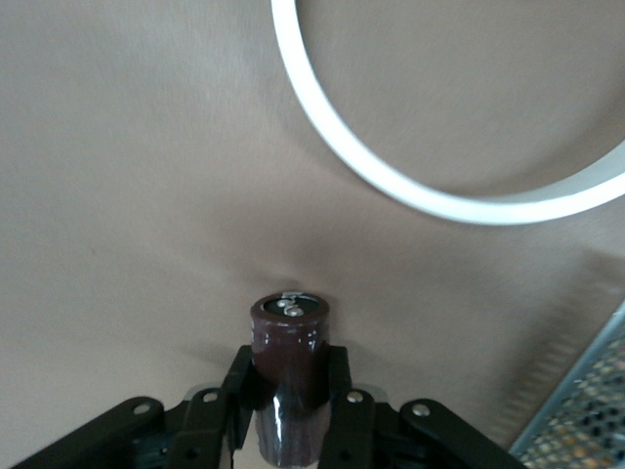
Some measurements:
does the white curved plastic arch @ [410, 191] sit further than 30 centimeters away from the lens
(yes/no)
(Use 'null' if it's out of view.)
No
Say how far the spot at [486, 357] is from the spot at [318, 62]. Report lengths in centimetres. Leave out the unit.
14.4
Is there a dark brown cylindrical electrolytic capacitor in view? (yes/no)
Yes
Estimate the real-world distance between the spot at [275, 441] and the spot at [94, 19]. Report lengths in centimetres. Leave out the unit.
17.6
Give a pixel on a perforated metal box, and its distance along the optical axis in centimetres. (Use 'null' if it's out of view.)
[586, 419], 15.1 centimeters
